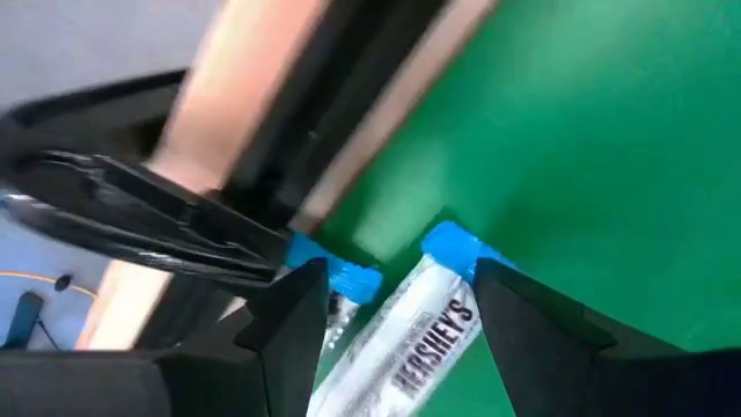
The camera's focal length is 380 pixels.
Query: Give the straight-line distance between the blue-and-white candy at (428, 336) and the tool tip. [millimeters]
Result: 18 millimeters
